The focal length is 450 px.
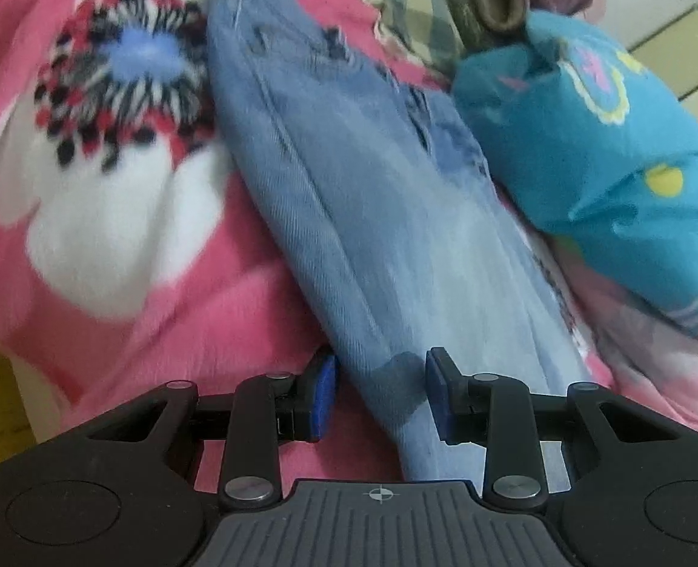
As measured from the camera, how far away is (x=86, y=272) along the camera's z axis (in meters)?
0.151

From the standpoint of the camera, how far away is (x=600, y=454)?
65 millimetres

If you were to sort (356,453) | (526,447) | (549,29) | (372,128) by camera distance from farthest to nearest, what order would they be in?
(549,29) → (372,128) → (356,453) → (526,447)

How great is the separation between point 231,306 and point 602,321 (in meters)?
0.582

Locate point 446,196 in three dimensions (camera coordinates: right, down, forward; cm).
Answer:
(5.4, -4.8, 24.5)

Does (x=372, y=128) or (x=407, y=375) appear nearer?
(x=407, y=375)

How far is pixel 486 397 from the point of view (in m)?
0.100

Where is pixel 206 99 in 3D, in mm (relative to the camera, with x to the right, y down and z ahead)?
(-64, -80, 182)

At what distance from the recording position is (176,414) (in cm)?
8.5

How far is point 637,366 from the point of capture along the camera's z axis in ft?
1.786

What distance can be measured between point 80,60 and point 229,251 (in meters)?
0.116

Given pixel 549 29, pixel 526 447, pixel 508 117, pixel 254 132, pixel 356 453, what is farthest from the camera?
pixel 549 29

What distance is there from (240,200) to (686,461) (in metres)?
0.167

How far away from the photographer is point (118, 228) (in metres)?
0.150

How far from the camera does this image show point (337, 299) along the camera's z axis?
0.157 metres

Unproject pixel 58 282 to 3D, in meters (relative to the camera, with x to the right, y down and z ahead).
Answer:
(-0.117, 0.002, 0.155)

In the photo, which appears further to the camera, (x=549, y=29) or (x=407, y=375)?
(x=549, y=29)

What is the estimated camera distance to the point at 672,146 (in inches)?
17.76

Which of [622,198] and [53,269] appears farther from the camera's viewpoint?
[622,198]

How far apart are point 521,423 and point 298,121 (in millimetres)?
157

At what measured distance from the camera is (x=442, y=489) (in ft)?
0.209

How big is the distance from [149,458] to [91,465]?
1.1cm

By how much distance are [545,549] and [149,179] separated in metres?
0.164
